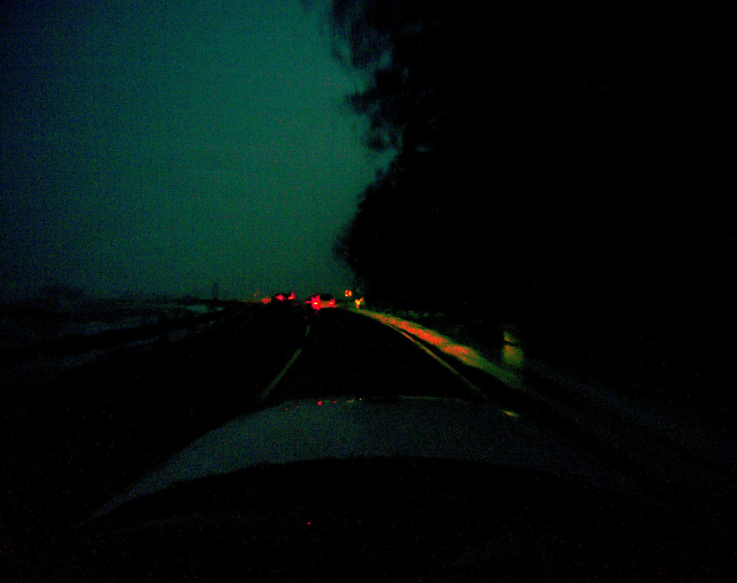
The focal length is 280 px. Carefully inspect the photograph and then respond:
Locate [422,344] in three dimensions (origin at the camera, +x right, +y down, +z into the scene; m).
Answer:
(1.32, 1.46, 7.51)

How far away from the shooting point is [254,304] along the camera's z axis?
46291mm

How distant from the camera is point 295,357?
21.6 ft

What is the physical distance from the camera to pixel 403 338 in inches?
335

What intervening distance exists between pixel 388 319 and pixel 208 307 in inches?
333

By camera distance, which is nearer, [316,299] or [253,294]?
[316,299]

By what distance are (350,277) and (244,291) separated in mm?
28485

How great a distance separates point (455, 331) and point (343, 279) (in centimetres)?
1488

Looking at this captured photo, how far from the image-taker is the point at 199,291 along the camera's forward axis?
55.0 meters

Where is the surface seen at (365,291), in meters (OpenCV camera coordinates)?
(-0.78, 0.11, 25.42)

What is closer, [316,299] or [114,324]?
[114,324]

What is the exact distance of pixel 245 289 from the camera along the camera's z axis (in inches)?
1803

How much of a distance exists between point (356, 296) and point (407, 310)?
14.3 feet

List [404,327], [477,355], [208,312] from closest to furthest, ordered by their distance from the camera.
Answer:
[477,355], [404,327], [208,312]

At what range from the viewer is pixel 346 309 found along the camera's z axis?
71.9 feet

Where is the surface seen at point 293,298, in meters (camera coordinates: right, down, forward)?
(-9.15, 1.00, 31.35)

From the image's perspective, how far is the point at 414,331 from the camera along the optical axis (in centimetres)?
943

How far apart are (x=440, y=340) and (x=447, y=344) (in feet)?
2.19

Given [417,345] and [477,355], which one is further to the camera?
[417,345]

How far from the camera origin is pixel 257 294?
46.8 m

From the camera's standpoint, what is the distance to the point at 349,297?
25376 millimetres

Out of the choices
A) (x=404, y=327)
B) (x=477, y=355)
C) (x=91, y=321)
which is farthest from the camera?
(x=91, y=321)

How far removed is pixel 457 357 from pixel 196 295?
2399 inches
